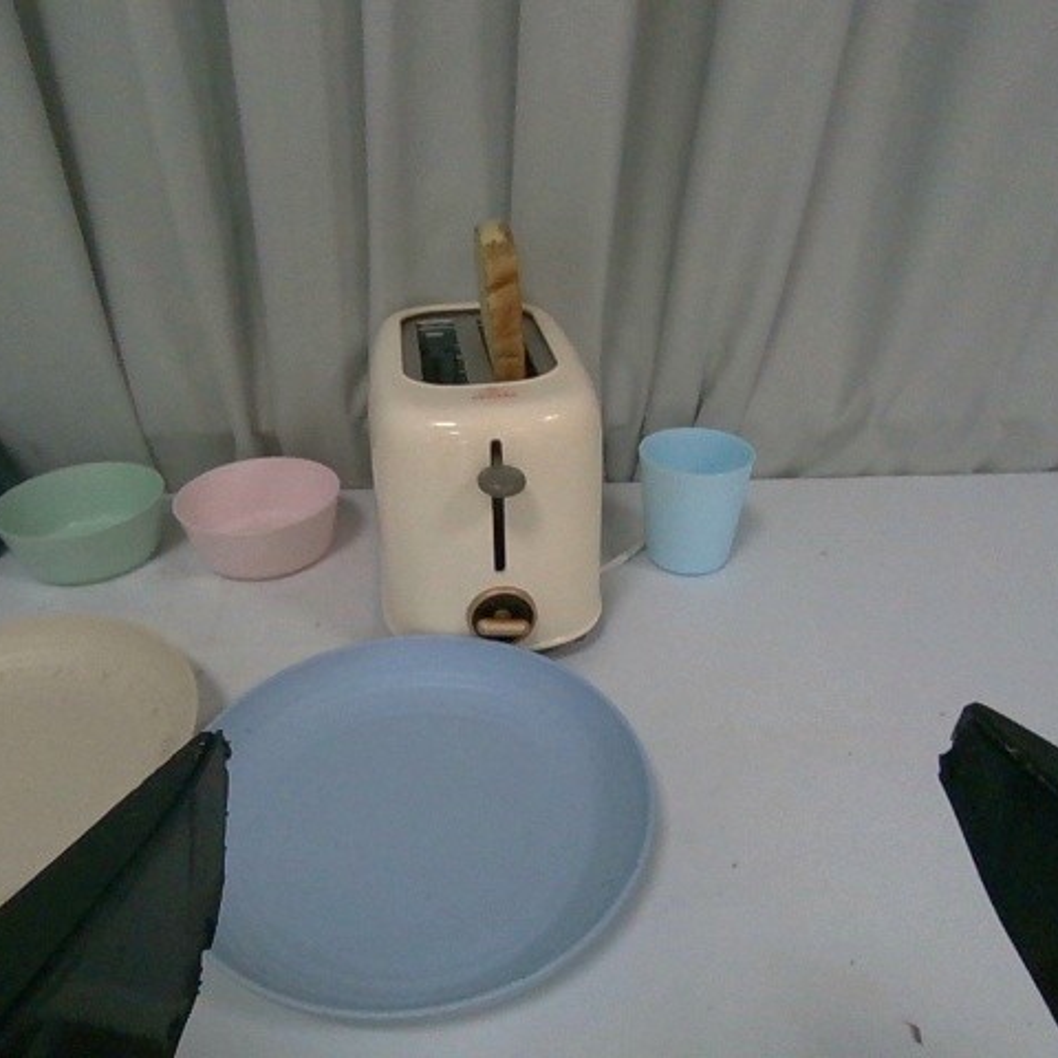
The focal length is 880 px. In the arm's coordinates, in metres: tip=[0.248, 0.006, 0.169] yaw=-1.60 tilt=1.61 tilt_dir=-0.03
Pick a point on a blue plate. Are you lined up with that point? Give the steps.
Blue plate: at (441, 799)
Where the gripper would land if it went straight down: below the picture
Gap right in the picture ≈ -0.035 m
Gap up in the picture ≈ 0.245 m
Picture right, in the arm's axes = (cos(yaw), sin(yaw)) = (cos(-1.60), sin(-1.60)) = (-0.029, -1.000)
Picture up, in the arm's axes = (-sin(yaw), cos(yaw)) = (1.000, -0.029)
Move = gap right * picture right + gap up * picture up = -0.035 * (-0.029, -1.000) + 0.245 * (1.000, -0.029) = (0.246, 0.028) m
New position = tip + move = (0.248, 0.006) + (0.246, 0.028) = (0.494, 0.034) m
Distance to move = sqrt(0.246^2 + 0.028^2) = 0.248 m
Lined up (within 0.02 m)? 0.248 >= 0.02, so no
